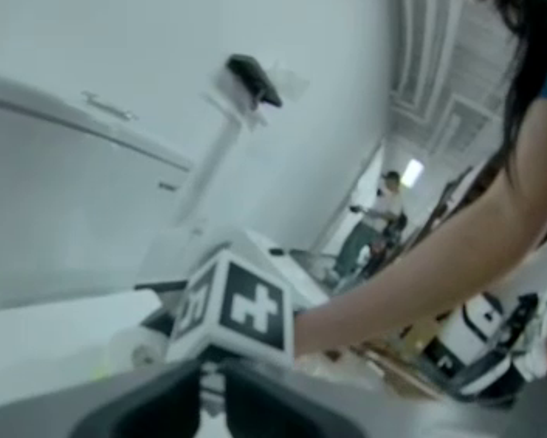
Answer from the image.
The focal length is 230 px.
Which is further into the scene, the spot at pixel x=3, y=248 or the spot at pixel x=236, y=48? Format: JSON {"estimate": "spot at pixel x=236, y=48"}
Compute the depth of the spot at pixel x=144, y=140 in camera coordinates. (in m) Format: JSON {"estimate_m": 0.297}
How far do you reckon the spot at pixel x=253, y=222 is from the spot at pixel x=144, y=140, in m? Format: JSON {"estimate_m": 1.258}
